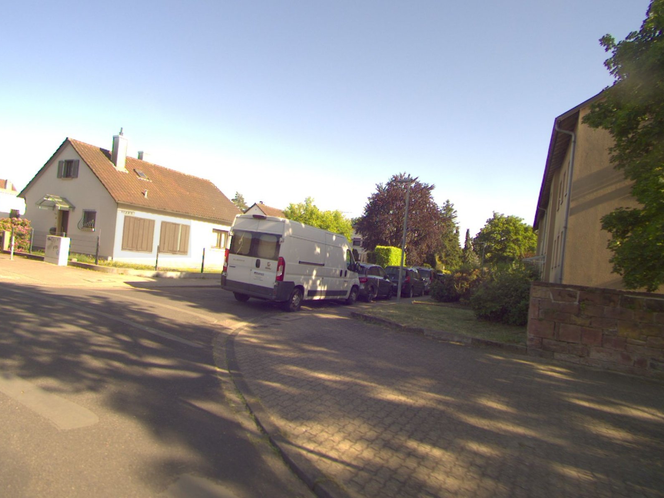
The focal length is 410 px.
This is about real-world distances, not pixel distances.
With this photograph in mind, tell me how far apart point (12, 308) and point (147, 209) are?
1492 cm

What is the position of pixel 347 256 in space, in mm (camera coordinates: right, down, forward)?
(505, 253, 14012)

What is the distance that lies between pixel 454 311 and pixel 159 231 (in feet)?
53.5

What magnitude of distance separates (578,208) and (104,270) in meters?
17.2

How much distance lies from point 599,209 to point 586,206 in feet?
1.38

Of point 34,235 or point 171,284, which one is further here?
point 34,235

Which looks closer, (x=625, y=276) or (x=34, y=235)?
(x=625, y=276)

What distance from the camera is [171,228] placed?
22.7 m

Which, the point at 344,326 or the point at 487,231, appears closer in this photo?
the point at 344,326

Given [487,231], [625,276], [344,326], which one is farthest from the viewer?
[487,231]

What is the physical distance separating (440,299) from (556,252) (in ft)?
21.1

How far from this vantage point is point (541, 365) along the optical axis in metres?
7.41

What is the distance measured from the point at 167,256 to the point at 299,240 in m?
13.9

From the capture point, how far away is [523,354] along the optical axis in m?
8.06

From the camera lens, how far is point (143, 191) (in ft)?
71.2

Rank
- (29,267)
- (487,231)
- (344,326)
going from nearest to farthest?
(344,326)
(29,267)
(487,231)

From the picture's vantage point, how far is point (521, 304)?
33.8 feet

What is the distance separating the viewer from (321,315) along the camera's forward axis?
423 inches

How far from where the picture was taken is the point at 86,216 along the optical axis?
20639 mm

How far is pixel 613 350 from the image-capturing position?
7403mm

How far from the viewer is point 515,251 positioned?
2208 inches

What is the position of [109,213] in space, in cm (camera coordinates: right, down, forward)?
(-1089, -166, 1960)

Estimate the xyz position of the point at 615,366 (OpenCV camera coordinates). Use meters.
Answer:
(5.00, 2.00, 7.39)
